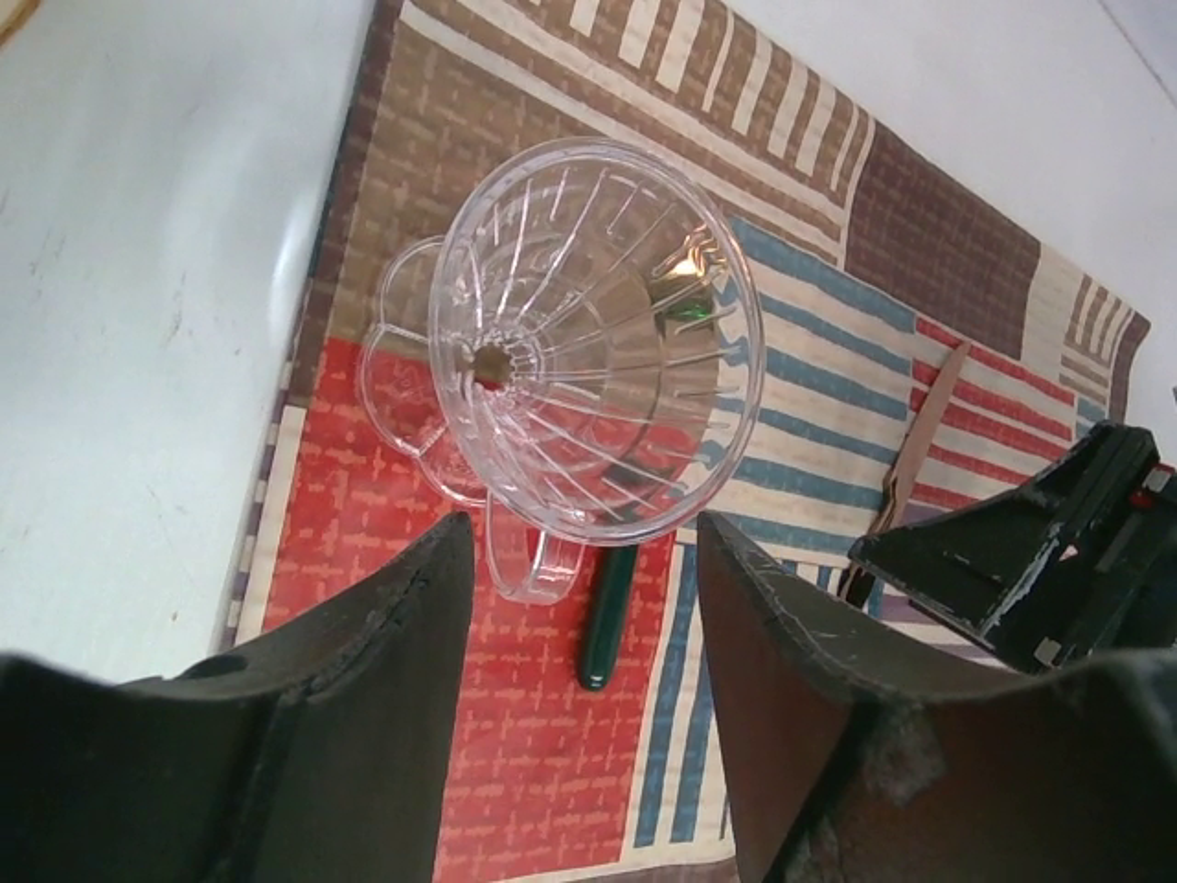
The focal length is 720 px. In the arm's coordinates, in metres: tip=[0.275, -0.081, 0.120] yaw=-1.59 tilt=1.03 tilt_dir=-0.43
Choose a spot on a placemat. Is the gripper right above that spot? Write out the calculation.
Placemat: pixel (885, 265)
Where the gripper would land: (408, 505)
Gap right in the picture ≈ 0.263 m
Gap up in the picture ≈ 0.119 m
Picture right, in the arm's axes = (cos(yaw), sin(yaw)) = (cos(-1.59), sin(-1.59)) = (-0.019, -1.000)
Picture up, in the arm's axes = (-sin(yaw), cos(yaw)) = (1.000, -0.019)
Move = gap right × picture right + gap up × picture up = 0.263 × (-0.019, -1.000) + 0.119 × (1.000, -0.019) = (0.114, -0.265) m
New position = tip + move = (0.275, -0.081) + (0.114, -0.265) = (0.389, -0.346) m
Length of the move = √(0.114² + (-0.265)²) = 0.288 m
Lined up (within 0.02 m)? 0.288 ≥ 0.02, so no
